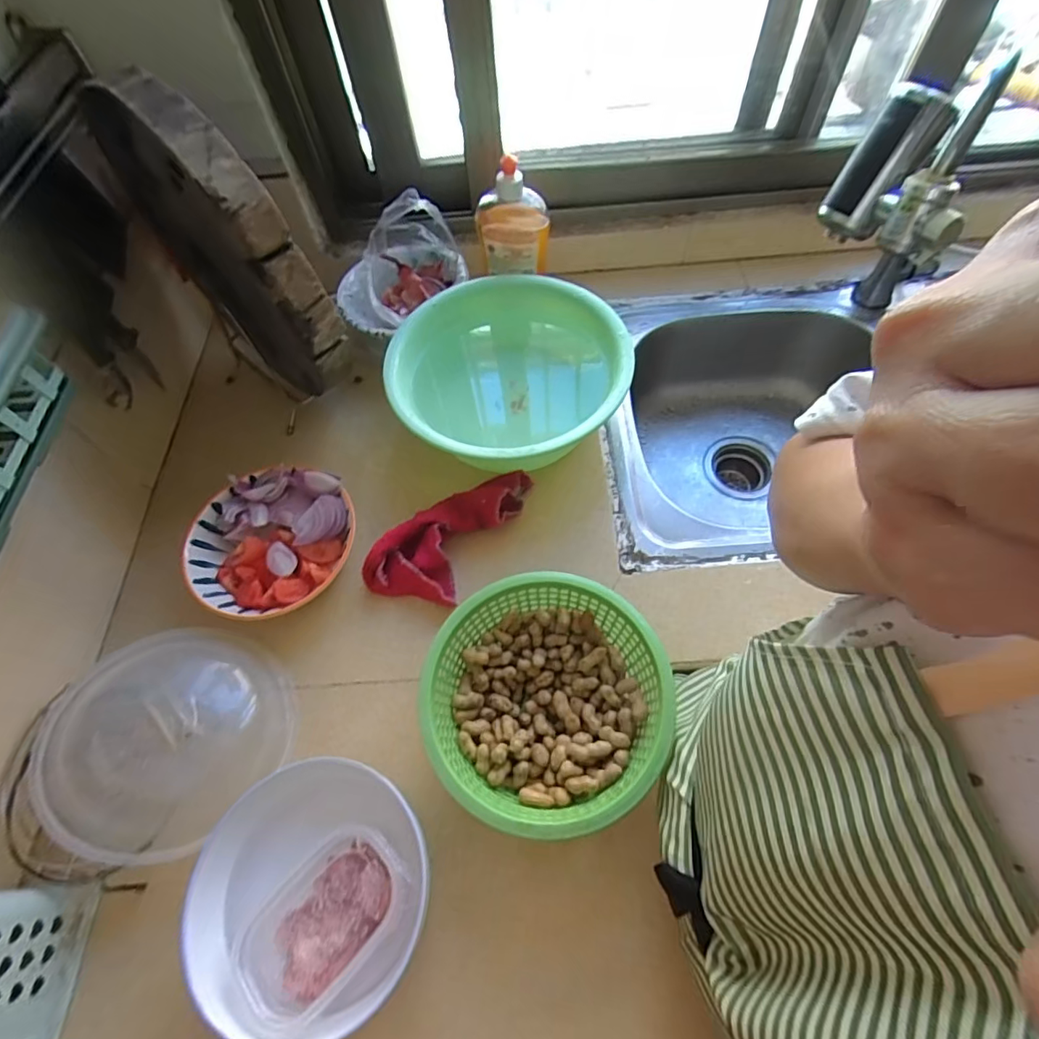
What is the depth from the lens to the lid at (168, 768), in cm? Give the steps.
Edge pixels: (252, 648), (34, 871)
Physical size across the line of sight ~ 26.7 cm
Size in pixels = sqrt((252 - 34)**2 + (871 - 648)**2) = 312 px
Focal length ~ 530 px
Depth = focal length * physical size / size in pixels = 530 * 26.7 / 312 = 45.4 cm
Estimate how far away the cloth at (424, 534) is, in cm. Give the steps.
Edge pixels: (519, 471), (429, 602)
Physical size across the line of sight ~ 16.9 cm
Size in pixels = sqrt((519 - 429)**2 + (602 - 471)**2) = 159 px
Depth = focal length * physical size / size in pixels = 530 * 16.9 / 159 = 56.3 cm
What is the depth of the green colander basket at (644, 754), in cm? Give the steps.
Edge pixels: (546, 571), (546, 840)
Physical size across the line of sight ~ 23.2 cm
Size in pixels = 840 - 571 = 269 px
Depth = focal length * physical size / size in pixels = 530 * 23.2 / 269 = 45.7 cm
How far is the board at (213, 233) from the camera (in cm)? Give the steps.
Edge pixels: (116, 72), (328, 388)
Physical size across the line of sight ~ 39.7 cm
Size in pixels = sqrt((328 - 116)**2 + (388 - 72)**2) = 381 px
Depth = focal length * physical size / size in pixels = 530 * 39.7 / 381 = 55.2 cm
